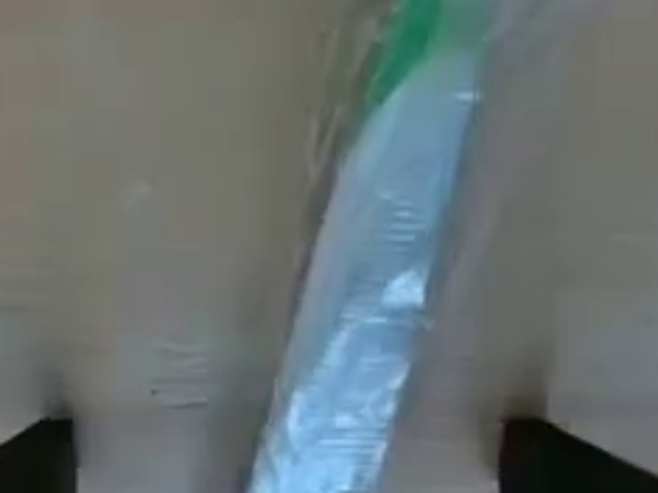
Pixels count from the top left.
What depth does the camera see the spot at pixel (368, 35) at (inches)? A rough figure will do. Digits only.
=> 3
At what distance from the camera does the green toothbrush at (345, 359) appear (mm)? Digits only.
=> 81
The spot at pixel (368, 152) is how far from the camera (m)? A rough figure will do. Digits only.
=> 0.07
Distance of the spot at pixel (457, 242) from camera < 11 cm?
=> Yep
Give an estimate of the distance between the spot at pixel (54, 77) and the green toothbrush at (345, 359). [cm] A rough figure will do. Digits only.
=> 3
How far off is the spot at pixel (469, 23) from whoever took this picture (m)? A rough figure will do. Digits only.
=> 0.07
